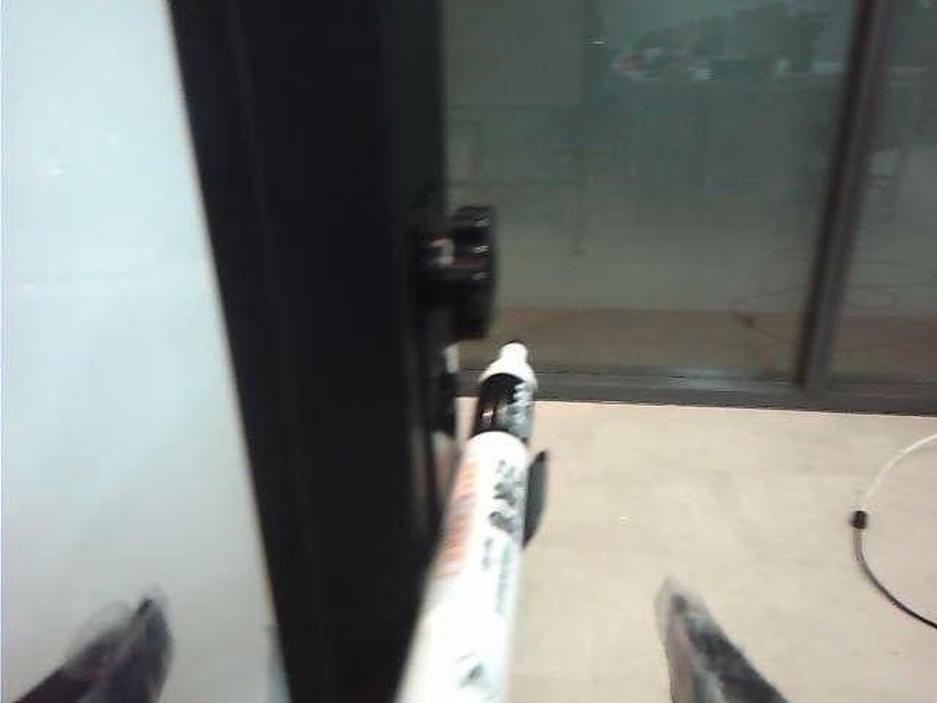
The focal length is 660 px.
what sideways move puts the gripper in line with the pen at [483, 544], in centimetres? Return JSON. Positive means right.
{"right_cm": 1.0}
In the wrist cam, what up/down offset separates the end effector's pointing axis from the black knob at [461, 270], in centimetres? Return JSON. Count down as positive.
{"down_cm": -3.9}
Could you work out how far sideways the hand has to go to line up with the black knob at [461, 270], in centimetres? Return JSON. Count right as positive.
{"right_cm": 0.6}
In gripper-forward terms, how far away is the pen at [483, 544] from the tips, in centimetres? Return JSON.
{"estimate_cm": 1.8}
How far is the black knob at [461, 270] from where the picture was taken, in centimetres? Return JSON.
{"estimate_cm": 10.1}
